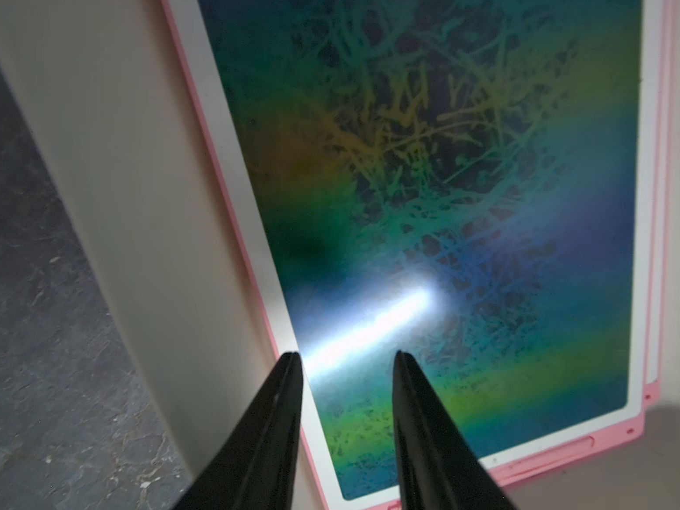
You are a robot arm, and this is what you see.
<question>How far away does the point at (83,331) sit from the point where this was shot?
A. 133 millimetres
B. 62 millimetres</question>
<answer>A</answer>
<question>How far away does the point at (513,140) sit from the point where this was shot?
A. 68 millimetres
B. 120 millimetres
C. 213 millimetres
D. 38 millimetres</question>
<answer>B</answer>
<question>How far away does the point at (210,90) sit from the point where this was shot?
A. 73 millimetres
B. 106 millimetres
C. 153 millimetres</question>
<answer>B</answer>
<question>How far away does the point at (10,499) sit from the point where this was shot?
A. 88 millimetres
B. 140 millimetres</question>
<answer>B</answer>
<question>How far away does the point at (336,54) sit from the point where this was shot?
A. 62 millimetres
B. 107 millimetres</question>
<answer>B</answer>
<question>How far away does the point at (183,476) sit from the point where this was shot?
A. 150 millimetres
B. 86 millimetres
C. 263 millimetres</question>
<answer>A</answer>
